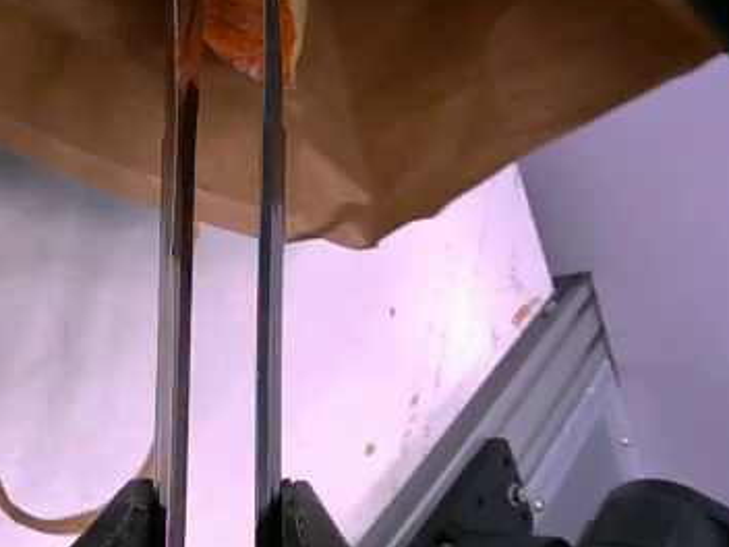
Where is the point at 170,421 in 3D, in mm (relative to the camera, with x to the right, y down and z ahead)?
(-35, 26, 140)

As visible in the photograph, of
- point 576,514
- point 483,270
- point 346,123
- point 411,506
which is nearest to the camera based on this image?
point 346,123

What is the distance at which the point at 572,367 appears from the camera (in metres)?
0.60

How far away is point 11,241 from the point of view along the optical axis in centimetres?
25.9

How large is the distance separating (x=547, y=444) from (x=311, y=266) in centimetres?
25.1

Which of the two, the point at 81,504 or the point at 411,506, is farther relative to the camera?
the point at 411,506

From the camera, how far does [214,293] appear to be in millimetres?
330

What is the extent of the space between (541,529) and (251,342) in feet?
0.92

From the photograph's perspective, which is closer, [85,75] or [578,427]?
[85,75]

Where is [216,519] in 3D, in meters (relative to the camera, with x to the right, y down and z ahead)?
(-0.059, 0.098, 0.313)

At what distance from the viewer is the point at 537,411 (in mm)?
546

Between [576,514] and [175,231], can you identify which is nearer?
[175,231]

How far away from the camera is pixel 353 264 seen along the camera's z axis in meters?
0.41

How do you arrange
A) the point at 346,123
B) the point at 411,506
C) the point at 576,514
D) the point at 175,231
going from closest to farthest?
1. the point at 175,231
2. the point at 346,123
3. the point at 411,506
4. the point at 576,514

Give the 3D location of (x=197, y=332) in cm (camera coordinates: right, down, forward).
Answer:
(-6.7, 2.4, 31.9)

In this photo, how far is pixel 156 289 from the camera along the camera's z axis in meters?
0.31

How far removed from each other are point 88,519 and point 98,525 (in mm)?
171

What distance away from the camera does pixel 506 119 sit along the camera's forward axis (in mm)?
258

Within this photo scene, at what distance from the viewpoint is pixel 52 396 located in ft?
0.86

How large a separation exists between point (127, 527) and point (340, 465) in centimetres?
27.8

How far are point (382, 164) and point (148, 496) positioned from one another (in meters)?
0.17

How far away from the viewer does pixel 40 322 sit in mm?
263

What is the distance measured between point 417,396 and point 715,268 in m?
0.27
